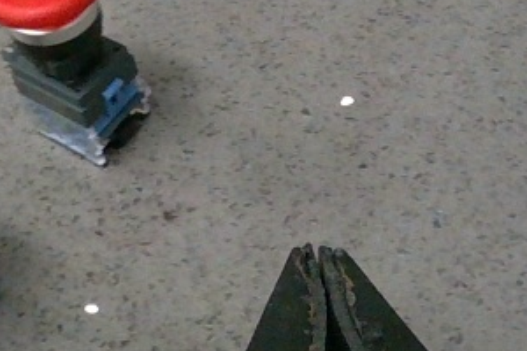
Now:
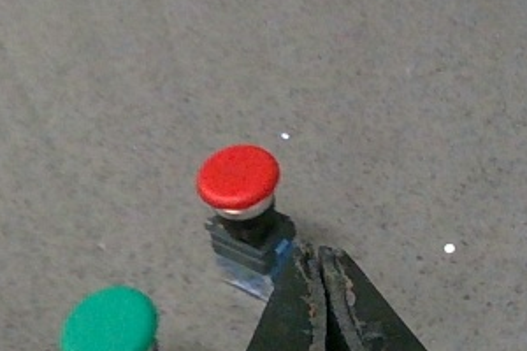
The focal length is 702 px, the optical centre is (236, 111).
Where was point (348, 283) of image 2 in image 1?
on the gripper
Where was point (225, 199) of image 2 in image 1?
[21, 13]
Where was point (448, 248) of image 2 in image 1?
[345, 100]
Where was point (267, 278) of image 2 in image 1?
[92, 132]
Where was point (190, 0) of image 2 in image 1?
out of view
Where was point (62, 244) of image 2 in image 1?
out of view
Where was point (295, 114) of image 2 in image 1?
out of view
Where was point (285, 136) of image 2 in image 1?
out of view
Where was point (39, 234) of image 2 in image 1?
out of view
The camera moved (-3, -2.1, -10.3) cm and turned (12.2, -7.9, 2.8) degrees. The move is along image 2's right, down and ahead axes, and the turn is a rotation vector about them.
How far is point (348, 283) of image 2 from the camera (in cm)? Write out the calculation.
In image 1: it moves with the camera, so can't triangulate
Depth ≈ 8.8 cm
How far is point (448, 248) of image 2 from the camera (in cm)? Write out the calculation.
In image 1: (345, 100)
Lens distortion: small
With the camera's turn undone = (345, 100) rotated by (-12.2, 7.9, -2.8) degrees = (453, 245)
Shift in x = 453 − 448 = 5 px, too small to triangulate
Depth ≈ 36.1 cm
